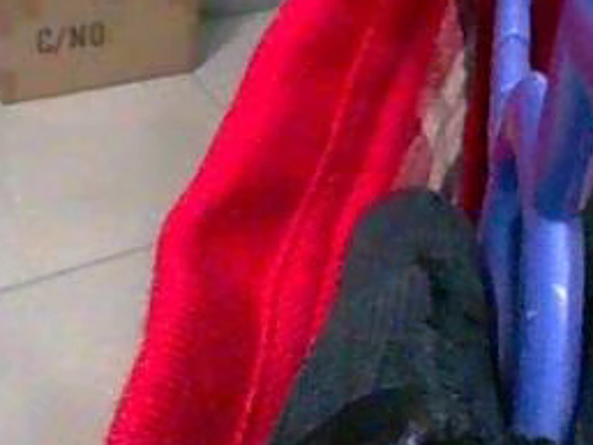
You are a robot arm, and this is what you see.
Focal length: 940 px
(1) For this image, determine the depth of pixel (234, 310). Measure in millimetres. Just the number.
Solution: 113
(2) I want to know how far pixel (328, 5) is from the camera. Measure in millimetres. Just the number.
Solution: 125
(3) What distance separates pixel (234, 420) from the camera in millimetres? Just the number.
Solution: 106
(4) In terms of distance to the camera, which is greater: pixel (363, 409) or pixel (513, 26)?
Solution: pixel (513, 26)
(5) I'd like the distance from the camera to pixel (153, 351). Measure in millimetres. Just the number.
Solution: 105
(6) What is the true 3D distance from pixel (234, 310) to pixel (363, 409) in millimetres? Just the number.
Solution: 52
